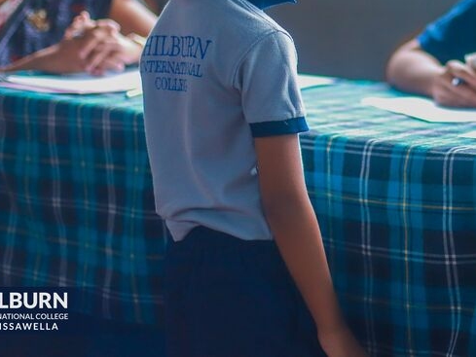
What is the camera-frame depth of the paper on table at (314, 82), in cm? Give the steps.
Edge pixels: (297, 81), (334, 82)
True span parallel to the image plane ≈ 5.8 cm
Span in the image = √((334 - 297)² + (82 - 81)²) = 37 px
Focal length ≈ 2110 px
Depth = focal length × true span / span in the image = 2110 × 5.8 / 37 = 330.8 cm
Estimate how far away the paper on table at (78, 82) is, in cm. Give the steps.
Edge pixels: (2, 86), (141, 79)
True span parallel to the image plane ≈ 21.5 cm
Span in the image = √((141 - 2)² + (86 - 79)²) = 139 px
Depth = focal length × true span / span in the image = 2110 × 21.5 / 139 = 326.4 cm
